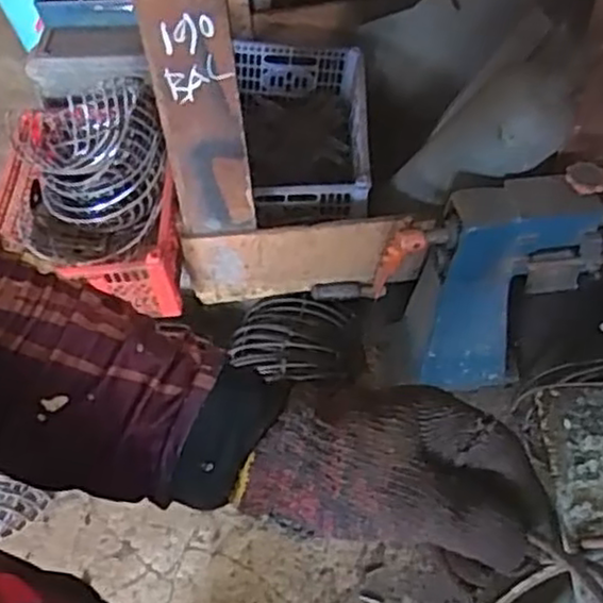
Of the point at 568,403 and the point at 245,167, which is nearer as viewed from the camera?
the point at 568,403

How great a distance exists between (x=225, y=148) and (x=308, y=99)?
53.6cm

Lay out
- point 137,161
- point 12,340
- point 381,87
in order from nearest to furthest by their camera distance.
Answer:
point 12,340
point 137,161
point 381,87

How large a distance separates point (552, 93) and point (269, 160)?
2.388ft

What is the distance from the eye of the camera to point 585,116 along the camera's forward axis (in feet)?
3.680

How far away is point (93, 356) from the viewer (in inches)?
13.64

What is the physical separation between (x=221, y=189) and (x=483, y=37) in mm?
738

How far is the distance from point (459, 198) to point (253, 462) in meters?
0.913

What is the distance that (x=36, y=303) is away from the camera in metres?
0.343

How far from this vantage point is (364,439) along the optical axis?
344mm

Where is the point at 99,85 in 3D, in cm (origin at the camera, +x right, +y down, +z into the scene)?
(-37.8, -40.7, 141.9)

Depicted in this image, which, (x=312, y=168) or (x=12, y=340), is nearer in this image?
(x=12, y=340)

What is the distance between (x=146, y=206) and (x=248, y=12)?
72.5cm

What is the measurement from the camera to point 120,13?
1.481 m

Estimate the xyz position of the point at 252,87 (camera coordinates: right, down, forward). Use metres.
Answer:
(-0.109, -0.479, 1.654)

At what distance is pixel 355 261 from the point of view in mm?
1354

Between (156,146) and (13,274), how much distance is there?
3.478ft

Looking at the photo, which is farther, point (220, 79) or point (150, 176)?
point (150, 176)

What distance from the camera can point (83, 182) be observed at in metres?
1.379

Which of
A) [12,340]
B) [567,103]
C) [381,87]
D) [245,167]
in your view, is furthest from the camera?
[381,87]

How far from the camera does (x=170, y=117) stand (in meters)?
1.150

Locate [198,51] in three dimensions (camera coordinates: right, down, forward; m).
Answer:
(-0.143, -0.350, 1.036)

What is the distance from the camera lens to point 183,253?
1.344 m
